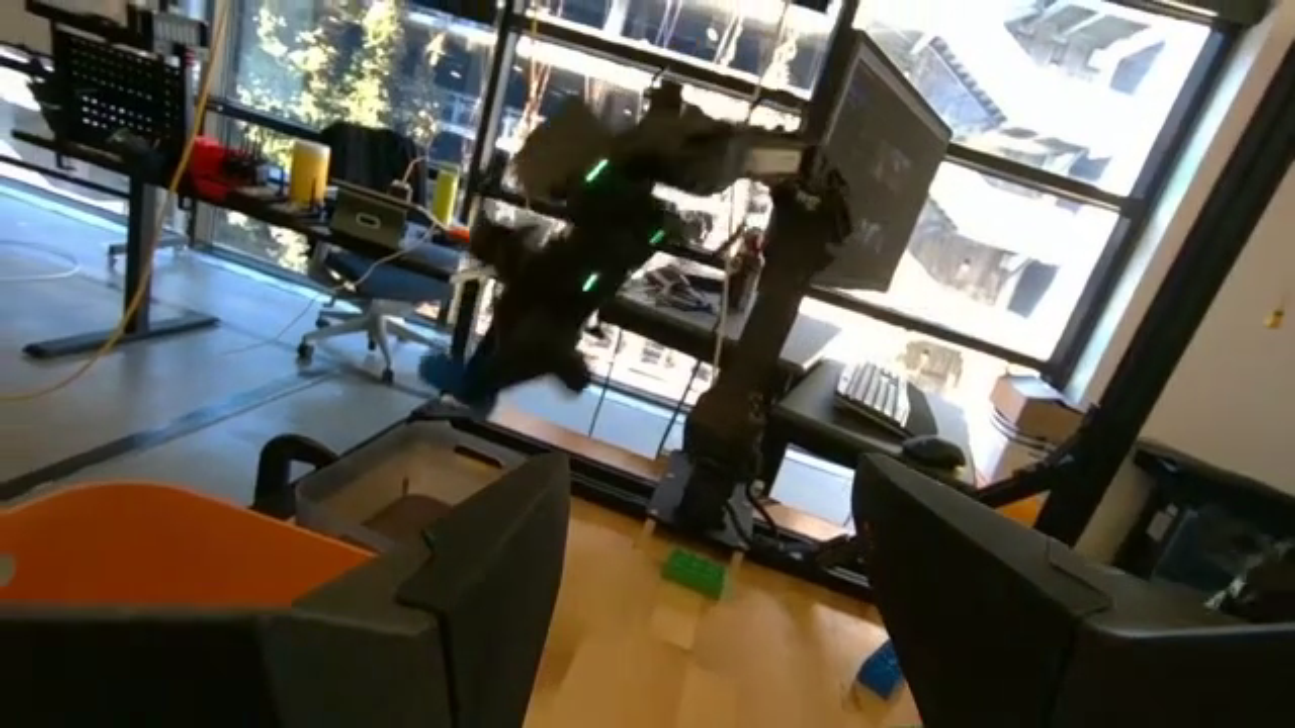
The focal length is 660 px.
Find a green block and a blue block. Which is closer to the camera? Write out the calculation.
Green block: pixel (691, 569), depth: about 69.7 cm
Blue block: pixel (879, 676), depth: about 62.7 cm
Compare the depths: 62.7 < 69.7
Closer: blue block
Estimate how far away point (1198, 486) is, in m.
3.105
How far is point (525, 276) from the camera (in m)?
0.486
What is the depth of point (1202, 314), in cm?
62.3
